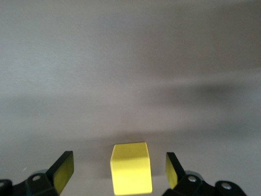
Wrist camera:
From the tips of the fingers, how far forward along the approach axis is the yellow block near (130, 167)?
Still 28 mm.

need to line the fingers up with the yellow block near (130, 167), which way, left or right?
Right, that's it.

